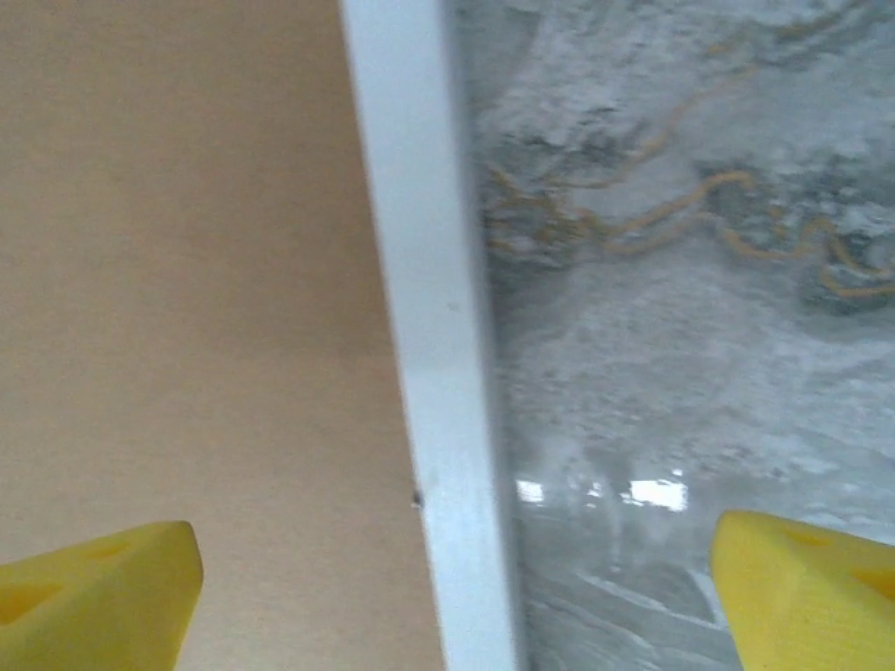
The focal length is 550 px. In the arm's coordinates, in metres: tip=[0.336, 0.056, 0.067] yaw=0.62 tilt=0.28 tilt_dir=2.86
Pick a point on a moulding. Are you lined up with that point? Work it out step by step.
Moulding: pixel (427, 350)
Where the gripper would land: (480, 453)
Gap right in the image ≈ -0.012 m
Gap up in the image ≈ 0.025 m
Image right, in the arm's axes = (cos(yaw), sin(yaw)) = (cos(0.62), sin(0.62)) = (0.814, 0.581)
Image up, in the arm's axes = (-sin(yaw), cos(yaw)) = (-0.581, 0.814)
Move = gap right × image right + gap up × image up = -0.012 × (0.814, 0.581) + 0.025 × (-0.581, 0.814) = (-0.024, 0.013) m
Target = tip + move = (0.336, 0.056) + (-0.024, 0.013) = (0.312, 0.069) m
Length of the move = √((-0.024)² + 0.013²) = 0.027 m
Lined up (within 0.02 m)? 0.027 ≥ 0.02, so no
